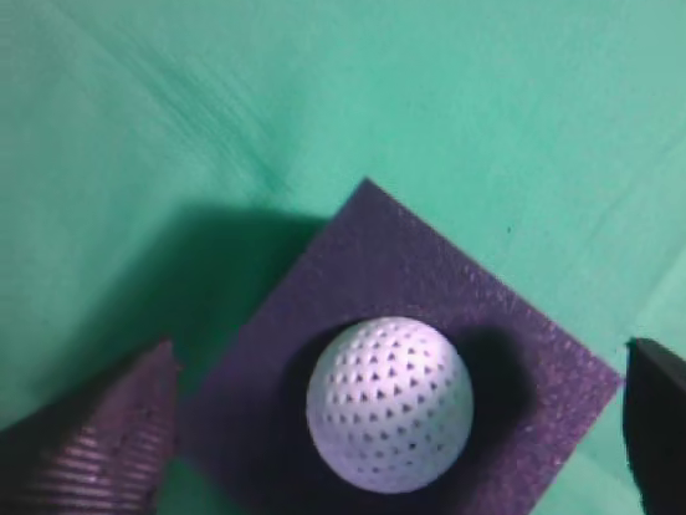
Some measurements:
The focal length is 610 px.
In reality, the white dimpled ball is 1.6 inches wide.
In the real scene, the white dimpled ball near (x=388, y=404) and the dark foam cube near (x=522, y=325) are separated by 1.6 inches, point to point.
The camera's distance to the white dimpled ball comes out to 5.5 inches.
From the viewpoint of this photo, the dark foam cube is 6.1 inches away.
